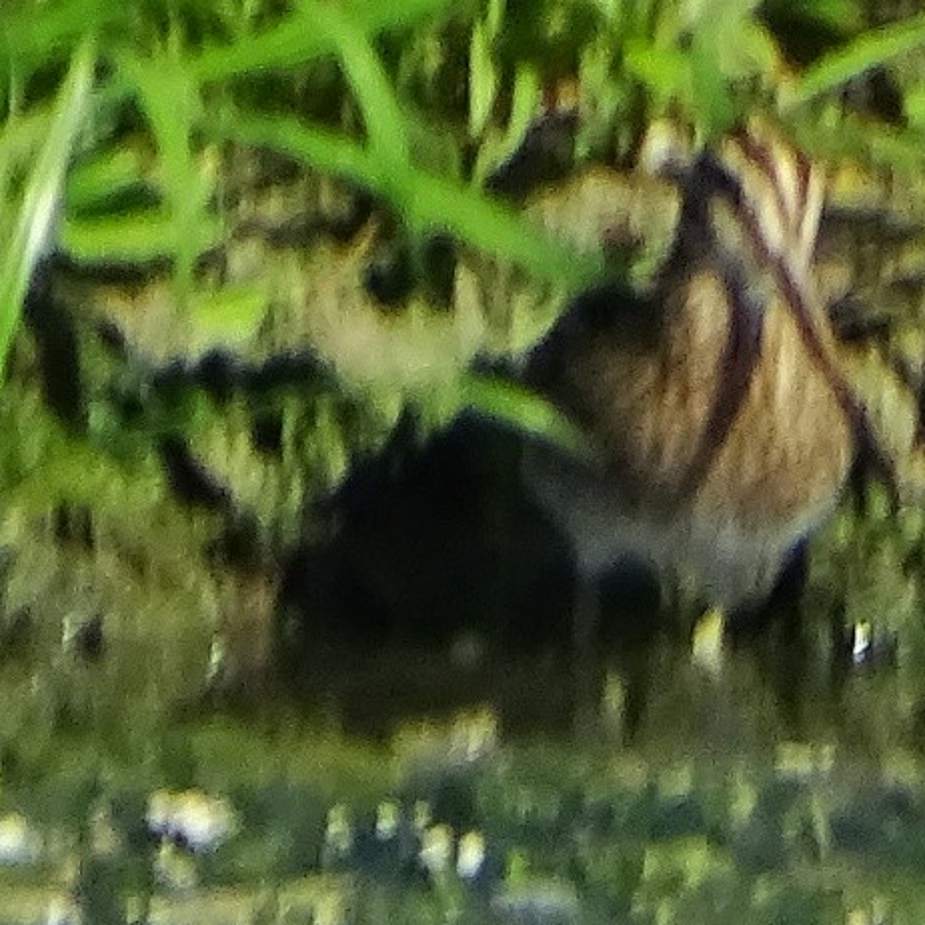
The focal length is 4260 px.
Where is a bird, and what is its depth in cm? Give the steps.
Pixel: (703, 391)
Edges: (591, 637), (769, 129)
Span in pixels = sqrt((769 - 591)**2 + (637 - 129)**2) = 538 px
Actual span ~ 14.2 cm
Distance = focal length * actual span / span in pixels = 4260 * 14.2 / 538 = 112.4 cm
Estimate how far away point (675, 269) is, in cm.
111.7
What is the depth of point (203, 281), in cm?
109.5
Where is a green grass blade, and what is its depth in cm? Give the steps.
Pixel: (413, 193)
Edges: (217, 115), (589, 275)
Span in pixels = sqrt((589 - 217)**2 + (275 - 115)**2) = 405 px
Actual span ~ 10.2 cm
Distance = focal length * actual span / span in pixels = 4260 * 10.2 / 405 = 107.3 cm
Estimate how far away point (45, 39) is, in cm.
106.7
